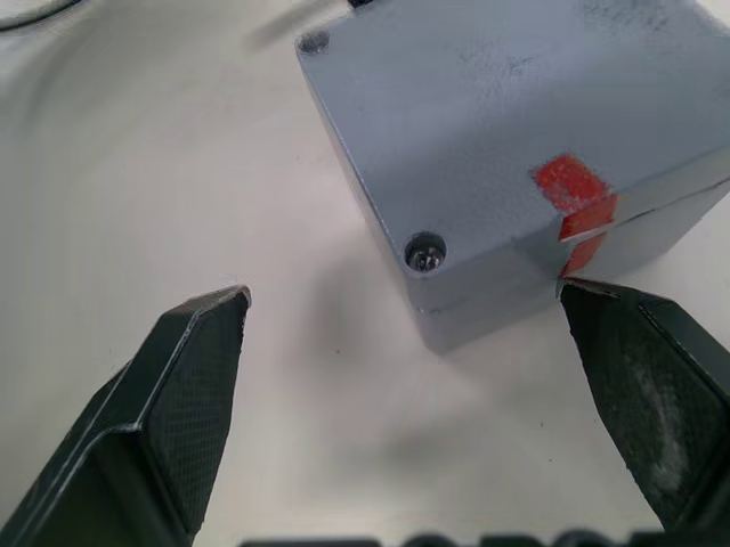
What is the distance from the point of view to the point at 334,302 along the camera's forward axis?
13.9 centimetres

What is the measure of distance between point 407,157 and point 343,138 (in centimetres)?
1.4

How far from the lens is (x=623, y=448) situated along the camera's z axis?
0.256ft

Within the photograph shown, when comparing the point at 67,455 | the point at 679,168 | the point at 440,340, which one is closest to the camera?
the point at 67,455

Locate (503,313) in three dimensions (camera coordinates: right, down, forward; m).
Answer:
(0.034, 0.011, 0.110)

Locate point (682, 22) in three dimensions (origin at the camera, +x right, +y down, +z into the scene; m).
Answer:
(0.063, -0.049, 0.088)

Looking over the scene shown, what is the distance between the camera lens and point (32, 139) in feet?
0.71

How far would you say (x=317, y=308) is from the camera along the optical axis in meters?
0.14

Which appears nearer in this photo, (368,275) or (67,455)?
(67,455)

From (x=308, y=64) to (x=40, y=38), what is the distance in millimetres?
233

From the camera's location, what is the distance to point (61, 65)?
233mm

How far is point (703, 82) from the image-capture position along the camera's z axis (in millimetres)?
82

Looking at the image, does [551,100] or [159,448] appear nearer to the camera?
[159,448]

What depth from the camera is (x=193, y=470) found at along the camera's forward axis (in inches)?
2.73

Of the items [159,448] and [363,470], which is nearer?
[159,448]

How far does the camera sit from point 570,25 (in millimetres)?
93

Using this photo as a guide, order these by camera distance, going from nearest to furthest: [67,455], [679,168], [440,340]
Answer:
[67,455]
[679,168]
[440,340]

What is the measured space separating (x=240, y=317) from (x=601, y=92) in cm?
8.5

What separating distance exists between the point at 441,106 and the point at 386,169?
19mm

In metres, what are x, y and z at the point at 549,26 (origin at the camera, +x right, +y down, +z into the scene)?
(0.039, -0.052, 0.094)

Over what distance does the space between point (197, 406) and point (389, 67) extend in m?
0.08

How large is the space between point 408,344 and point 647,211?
0.227 ft

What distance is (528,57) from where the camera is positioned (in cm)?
9.2
